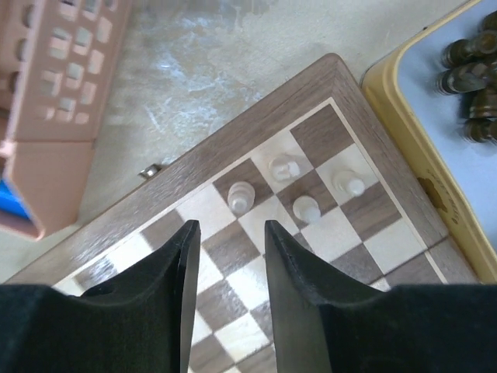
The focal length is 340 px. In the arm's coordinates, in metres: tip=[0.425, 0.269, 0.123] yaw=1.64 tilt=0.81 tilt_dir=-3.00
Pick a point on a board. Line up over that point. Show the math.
Board: pixel (378, 236)
Where the gripper would land: (241, 204)
Offset right in the image ≈ 0.092 m
Offset up in the image ≈ -0.021 m
Image right, in the arm's axes = (cos(yaw), sin(yaw)) = (cos(1.64), sin(1.64)) = (-0.069, 0.998)
Image up, in the arm's axes = (-sin(yaw), cos(yaw)) = (-0.998, -0.069)
Move = offset right × image right + offset up × image up = 0.092 × (-0.069, 0.998) + (-0.021) × (-0.998, -0.069) = (0.015, 0.093) m
New position = tip + move = (0.425, 0.269) + (0.015, 0.093) = (0.440, 0.362) m
Distance to move = √(0.015² + 0.093²) = 0.094 m
Lined up before the move (within 0.02 m)? 0.094 ≥ 0.02, so no
